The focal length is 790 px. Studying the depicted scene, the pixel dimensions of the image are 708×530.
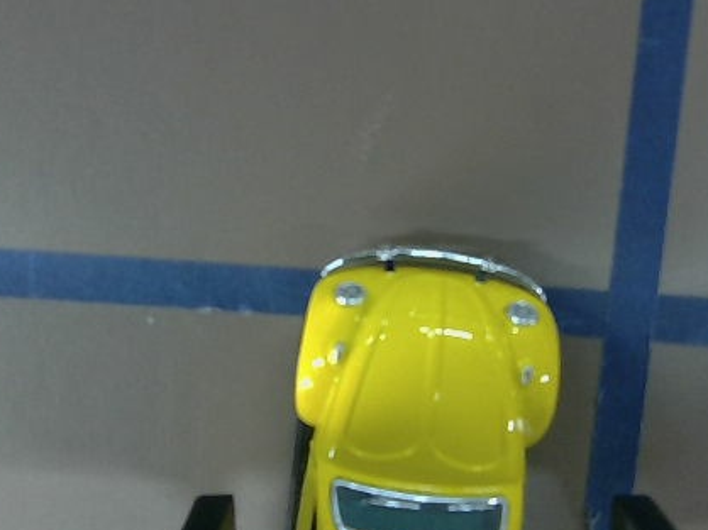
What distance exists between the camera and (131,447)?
166mm

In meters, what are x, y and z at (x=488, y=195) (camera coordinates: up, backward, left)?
(0.014, -0.157, -0.027)

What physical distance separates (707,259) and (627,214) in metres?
0.02

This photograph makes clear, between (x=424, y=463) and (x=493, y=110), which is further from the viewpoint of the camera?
(x=493, y=110)

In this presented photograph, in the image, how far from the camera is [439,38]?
0.499 feet

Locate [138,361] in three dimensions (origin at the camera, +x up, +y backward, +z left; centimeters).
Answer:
(-2.0, -16.3, 4.5)

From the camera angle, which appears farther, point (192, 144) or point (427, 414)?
point (192, 144)

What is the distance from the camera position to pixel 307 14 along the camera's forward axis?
15.1cm

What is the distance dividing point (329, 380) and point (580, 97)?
0.242 ft

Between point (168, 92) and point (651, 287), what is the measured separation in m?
0.10

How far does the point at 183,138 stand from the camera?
156 mm

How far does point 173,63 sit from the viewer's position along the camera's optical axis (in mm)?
153

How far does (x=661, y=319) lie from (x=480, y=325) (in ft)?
0.15

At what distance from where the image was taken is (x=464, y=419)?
0.14 meters

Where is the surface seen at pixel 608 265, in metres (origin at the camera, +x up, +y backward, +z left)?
(0.000, -0.159, -0.052)

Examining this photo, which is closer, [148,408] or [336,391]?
[336,391]

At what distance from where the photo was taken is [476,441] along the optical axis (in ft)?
0.44

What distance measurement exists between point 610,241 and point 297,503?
0.09m

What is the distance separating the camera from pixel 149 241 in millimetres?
159

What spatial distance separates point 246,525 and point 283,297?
0.05 meters

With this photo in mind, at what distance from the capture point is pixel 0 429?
16.5cm
